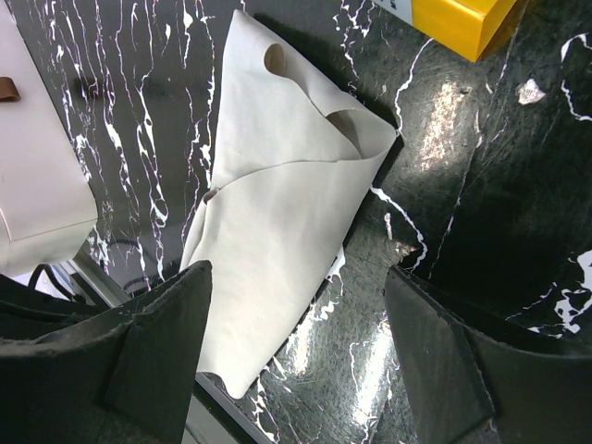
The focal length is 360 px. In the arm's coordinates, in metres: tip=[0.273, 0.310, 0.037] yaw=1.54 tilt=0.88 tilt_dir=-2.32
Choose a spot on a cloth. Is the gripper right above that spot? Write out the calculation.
Cloth: pixel (301, 150)
Where the gripper would land: (328, 256)
Offset right in the picture ≈ -0.012 m
Offset up in the picture ≈ 0.048 m
Picture right, in the arm's axes = (cos(yaw), sin(yaw)) = (cos(1.54), sin(1.54)) = (0.031, 1.000)
Picture up, in the arm's axes = (-sin(yaw), cos(yaw)) = (-1.000, 0.031)
Move = offset right × picture right + offset up × picture up = -0.012 × (0.031, 1.000) + 0.048 × (-1.000, 0.031) = (-0.048, -0.011) m
Target = tip + move = (0.273, 0.310) + (-0.048, -0.011) = (0.225, 0.299) m
Distance to move = √((-0.048)² + (-0.011)²) = 0.049 m
Lined up (within 0.02 m)? 0.049 ≥ 0.02, so no
